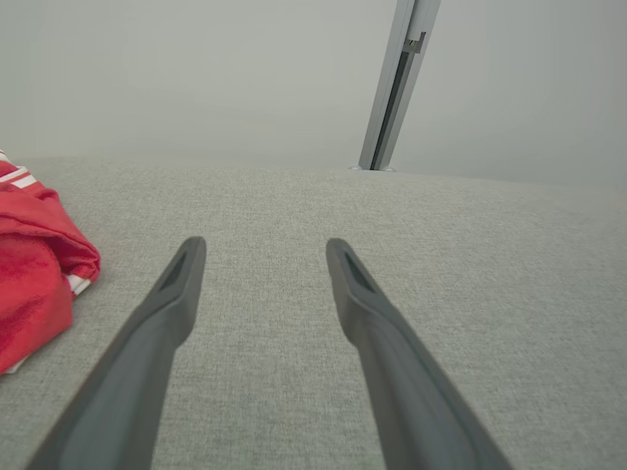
Say the depth of the spot at pixel x=208, y=365. Reply in plain English.
Approximately 16 centimetres.
What's the camera's distance to the spot at pixel x=563, y=109? Reply in plain English.
The camera is 69 centimetres from the spot at pixel x=563, y=109.
camera distance: the spot at pixel x=611, y=402 less than the spot at pixel x=57, y=304?
no
